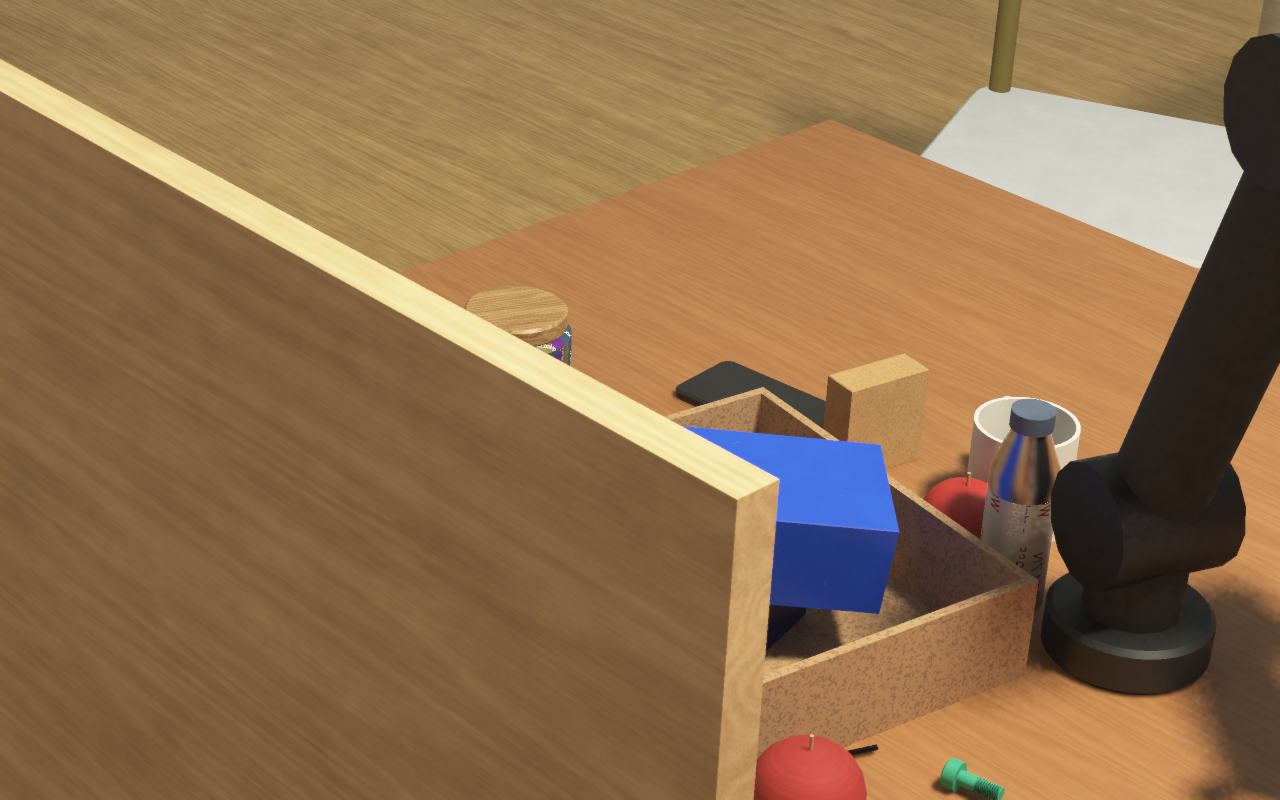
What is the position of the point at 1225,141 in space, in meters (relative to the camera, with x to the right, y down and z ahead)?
(0.722, -0.319, 2.983)

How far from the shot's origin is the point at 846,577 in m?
1.557

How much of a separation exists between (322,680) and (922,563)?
0.720 meters

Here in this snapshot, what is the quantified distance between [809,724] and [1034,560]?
240mm

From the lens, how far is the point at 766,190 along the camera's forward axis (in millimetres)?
2279

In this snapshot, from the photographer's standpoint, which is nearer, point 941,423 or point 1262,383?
point 1262,383

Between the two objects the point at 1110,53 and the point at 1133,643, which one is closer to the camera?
the point at 1133,643

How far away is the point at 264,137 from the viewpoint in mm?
4032

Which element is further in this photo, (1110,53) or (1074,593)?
(1110,53)

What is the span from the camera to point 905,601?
167.0 centimetres

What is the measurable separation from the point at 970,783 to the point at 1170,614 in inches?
8.11

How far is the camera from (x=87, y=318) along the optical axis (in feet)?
3.499

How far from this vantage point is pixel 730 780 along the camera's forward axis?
0.844 m

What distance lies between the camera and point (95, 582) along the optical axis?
114.3 cm

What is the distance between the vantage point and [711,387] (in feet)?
6.292

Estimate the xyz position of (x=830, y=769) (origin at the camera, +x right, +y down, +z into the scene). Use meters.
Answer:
(0.111, 0.215, 1.405)

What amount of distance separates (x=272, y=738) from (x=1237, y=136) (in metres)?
0.646
